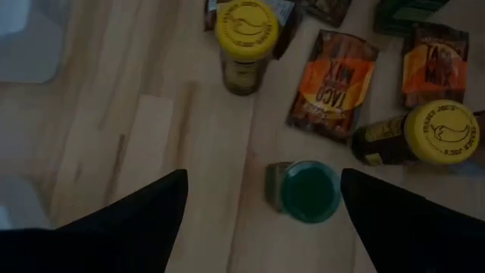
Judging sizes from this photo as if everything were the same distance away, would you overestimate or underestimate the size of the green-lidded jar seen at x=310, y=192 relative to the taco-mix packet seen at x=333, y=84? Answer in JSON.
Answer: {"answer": "overestimate"}
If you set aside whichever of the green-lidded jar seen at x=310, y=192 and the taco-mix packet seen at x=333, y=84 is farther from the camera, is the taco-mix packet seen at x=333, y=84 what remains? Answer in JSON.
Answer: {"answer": "no"}
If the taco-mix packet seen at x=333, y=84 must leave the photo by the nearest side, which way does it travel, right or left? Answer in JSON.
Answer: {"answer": "right"}
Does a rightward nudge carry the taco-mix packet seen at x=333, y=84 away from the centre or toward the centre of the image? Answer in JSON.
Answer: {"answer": "away from the centre"}
